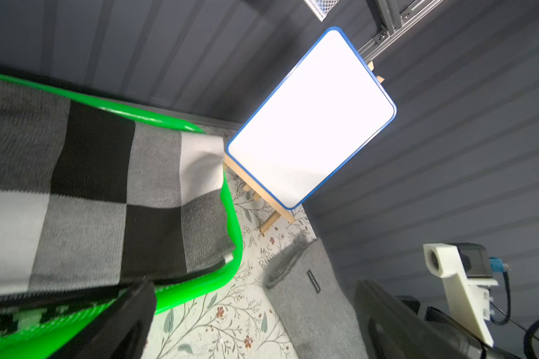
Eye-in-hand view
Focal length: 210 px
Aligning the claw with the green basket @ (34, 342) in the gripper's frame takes 177 millimetres to the left and 106 millimetres down.
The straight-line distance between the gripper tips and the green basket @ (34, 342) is 208 millimetres.
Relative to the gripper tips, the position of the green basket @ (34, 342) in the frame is lower.
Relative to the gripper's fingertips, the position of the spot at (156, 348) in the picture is lower.
